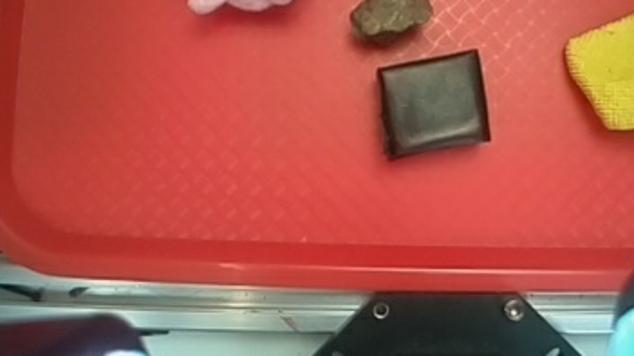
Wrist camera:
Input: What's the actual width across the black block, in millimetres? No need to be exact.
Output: 46
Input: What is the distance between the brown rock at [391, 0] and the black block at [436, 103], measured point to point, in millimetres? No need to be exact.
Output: 52
